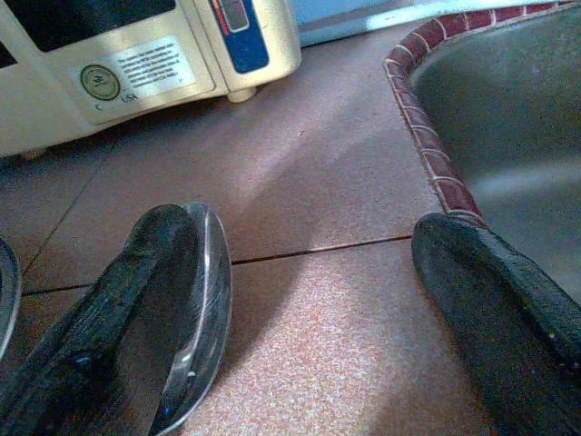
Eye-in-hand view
> the surface at x=249, y=252 or the surface at x=320, y=119 nearer to camera
surface at x=249, y=252
> Depth to the surface at x=278, y=168, please. In inches, please. Just the number.
6.7
> camera to the surface at x=370, y=105 distance pls
In inches, please. Just the number.
7.5
